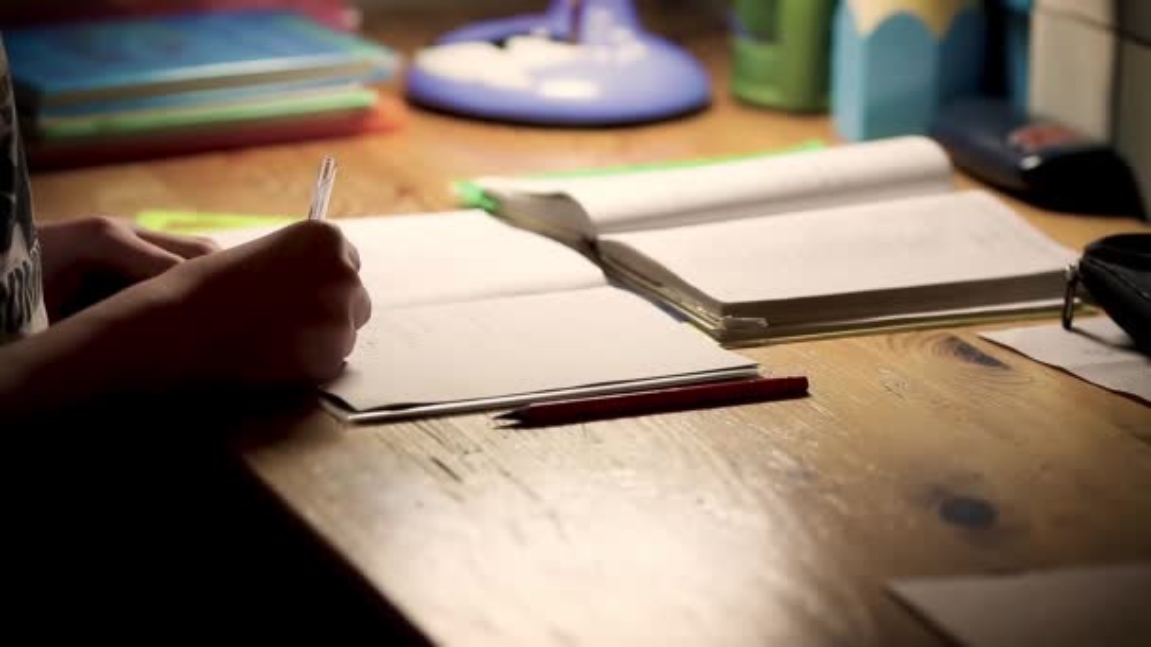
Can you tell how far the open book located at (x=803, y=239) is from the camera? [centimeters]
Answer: Roughly 127.7 cm
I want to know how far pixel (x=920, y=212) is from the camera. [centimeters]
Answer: Roughly 131.5 cm
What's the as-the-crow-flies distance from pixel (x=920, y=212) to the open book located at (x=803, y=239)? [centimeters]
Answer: Roughly 7.2 cm
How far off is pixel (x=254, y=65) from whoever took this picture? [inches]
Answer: Roughly 60.8 in
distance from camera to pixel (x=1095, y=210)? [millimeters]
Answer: Roughly 1411 mm
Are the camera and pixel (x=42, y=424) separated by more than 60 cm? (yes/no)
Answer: Yes
